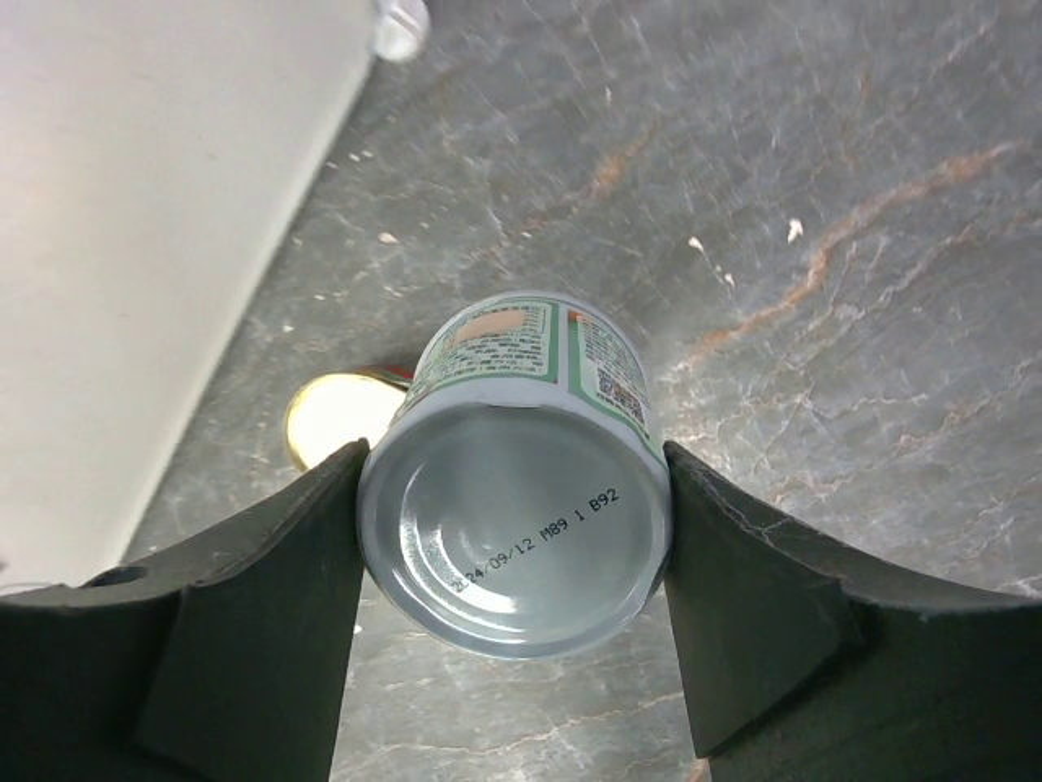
The breadth of the small white-lidded can is about 0.058m.
The physical length of the small white-lidded can comes to roughly 0.083m.
